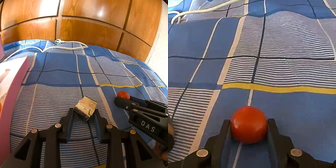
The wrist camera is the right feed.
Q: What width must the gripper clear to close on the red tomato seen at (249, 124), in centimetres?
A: Roughly 2.6 centimetres
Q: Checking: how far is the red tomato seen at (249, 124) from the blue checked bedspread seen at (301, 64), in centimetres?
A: Roughly 9.5 centimetres
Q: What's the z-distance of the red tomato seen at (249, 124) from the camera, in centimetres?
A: Roughly 10.5 centimetres
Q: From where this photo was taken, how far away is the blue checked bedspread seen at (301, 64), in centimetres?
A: Roughly 16.1 centimetres
